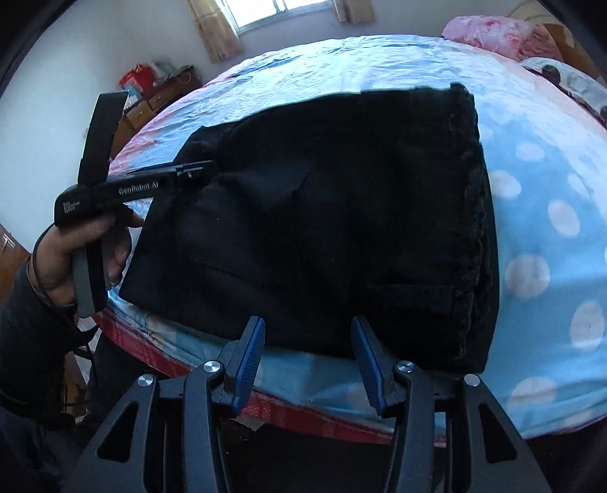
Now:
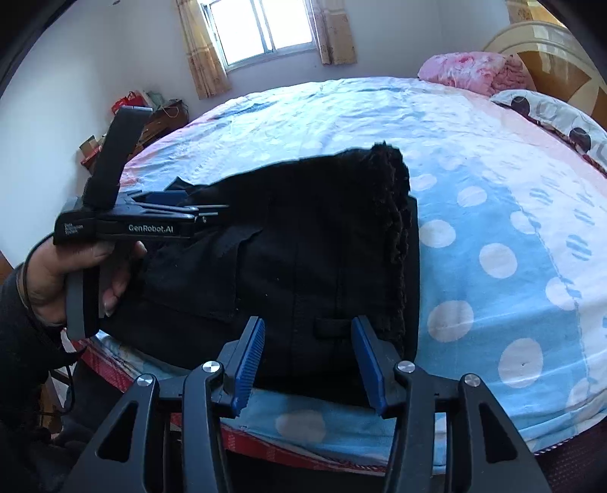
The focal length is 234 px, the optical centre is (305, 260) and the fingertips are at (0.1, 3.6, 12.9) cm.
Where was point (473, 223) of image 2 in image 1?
[535, 178]
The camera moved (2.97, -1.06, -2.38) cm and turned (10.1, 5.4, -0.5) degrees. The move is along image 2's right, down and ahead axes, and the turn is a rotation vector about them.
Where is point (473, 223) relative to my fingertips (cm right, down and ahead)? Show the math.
Match in image 1: (535, 178)
Lens distortion: too large to triangulate
Estimated depth: about 15.0 cm
Right of the camera: about 13.4 cm
Down from the camera: about -3.0 cm
From the fingertips = (right, down, depth) - fingertips = (13.4, -3.0, 15.0) - (0.1, 3.6, 12.9) = (13.3, -6.6, 2.1) cm
Between the fingers? no
